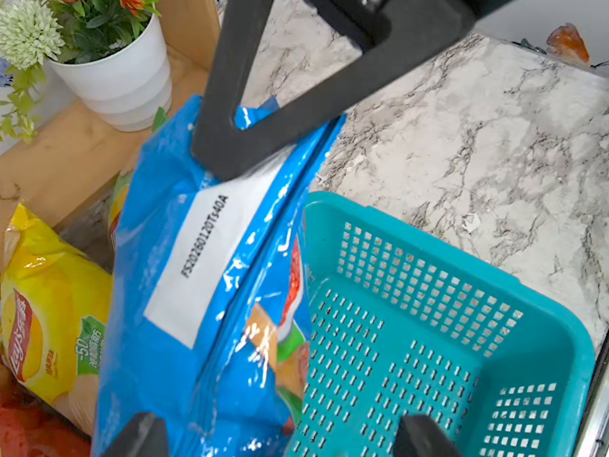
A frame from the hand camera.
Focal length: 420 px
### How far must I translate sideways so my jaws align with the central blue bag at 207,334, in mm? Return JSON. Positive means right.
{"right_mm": -18}

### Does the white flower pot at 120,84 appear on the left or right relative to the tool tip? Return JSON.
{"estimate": "left"}

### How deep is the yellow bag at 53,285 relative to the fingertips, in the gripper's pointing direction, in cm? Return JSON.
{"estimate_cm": 23.7}

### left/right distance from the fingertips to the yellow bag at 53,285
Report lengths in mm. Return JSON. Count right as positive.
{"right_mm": -199}

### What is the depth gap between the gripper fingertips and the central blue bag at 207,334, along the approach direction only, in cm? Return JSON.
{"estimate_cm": 1.9}

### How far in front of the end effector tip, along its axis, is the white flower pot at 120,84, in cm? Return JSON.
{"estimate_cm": 38.3}

